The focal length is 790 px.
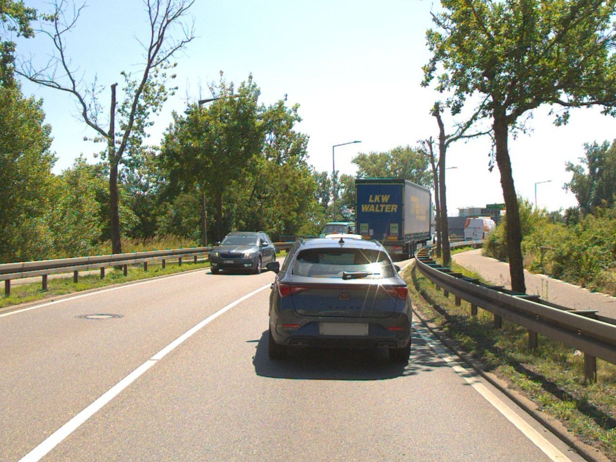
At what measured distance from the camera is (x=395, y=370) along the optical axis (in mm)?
8951

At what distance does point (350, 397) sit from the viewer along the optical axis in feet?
24.2

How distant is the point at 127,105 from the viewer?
25248mm

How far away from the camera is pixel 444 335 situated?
11775mm

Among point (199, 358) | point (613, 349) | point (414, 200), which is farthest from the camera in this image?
point (414, 200)

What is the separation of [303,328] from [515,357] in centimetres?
241

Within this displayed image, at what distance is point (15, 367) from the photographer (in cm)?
868

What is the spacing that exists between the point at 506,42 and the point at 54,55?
1349 cm

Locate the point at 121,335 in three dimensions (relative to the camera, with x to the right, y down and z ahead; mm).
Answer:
(-2705, 1440, 11343)

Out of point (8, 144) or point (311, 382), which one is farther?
point (8, 144)

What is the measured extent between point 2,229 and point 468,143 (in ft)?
54.2

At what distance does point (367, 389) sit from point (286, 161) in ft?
176

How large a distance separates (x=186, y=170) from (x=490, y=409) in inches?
1268

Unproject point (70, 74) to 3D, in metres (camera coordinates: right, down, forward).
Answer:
(-7.30, -4.58, 23.95)

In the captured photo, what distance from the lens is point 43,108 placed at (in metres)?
27.8

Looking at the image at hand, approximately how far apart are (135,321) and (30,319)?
180cm

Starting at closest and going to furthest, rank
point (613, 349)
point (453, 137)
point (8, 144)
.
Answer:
point (613, 349), point (453, 137), point (8, 144)

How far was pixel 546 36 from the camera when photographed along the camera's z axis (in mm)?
12358

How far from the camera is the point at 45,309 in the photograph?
48.6 ft

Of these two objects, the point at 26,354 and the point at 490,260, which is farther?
the point at 490,260

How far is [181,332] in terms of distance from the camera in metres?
11.9

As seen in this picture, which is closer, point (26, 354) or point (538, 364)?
point (538, 364)

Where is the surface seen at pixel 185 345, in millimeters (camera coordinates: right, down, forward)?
(-1653, 1467, 10553)
